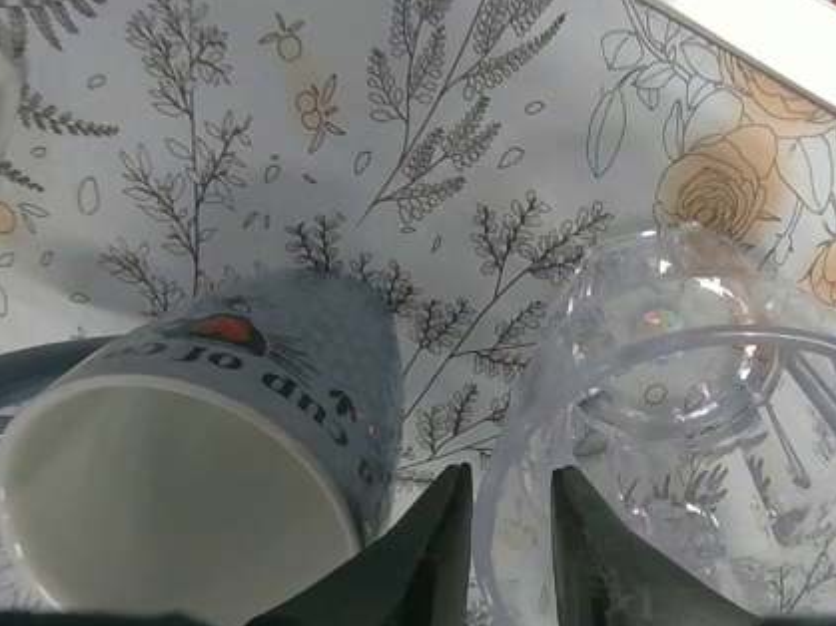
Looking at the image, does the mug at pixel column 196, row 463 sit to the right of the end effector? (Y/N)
N.
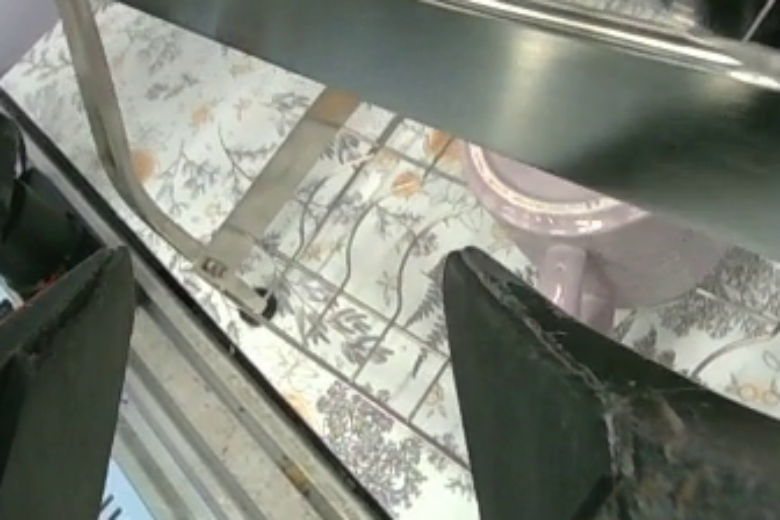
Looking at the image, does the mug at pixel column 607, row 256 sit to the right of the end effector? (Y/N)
Y.
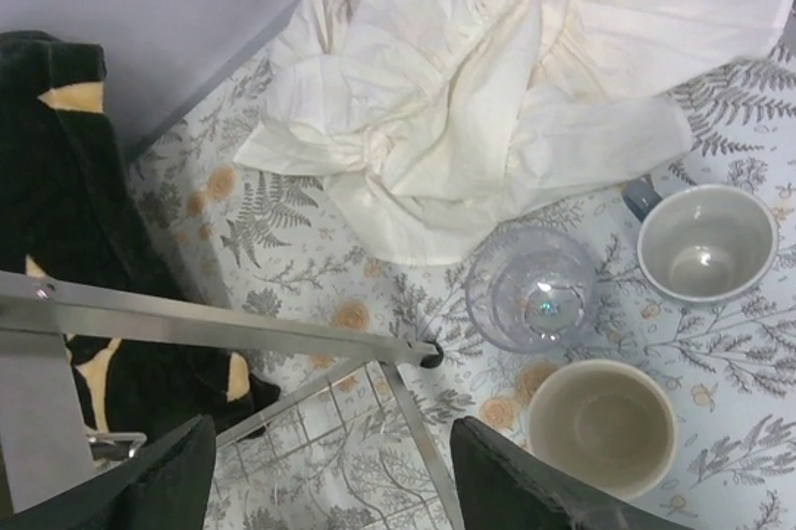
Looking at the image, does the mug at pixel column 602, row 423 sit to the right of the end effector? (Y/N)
Y.
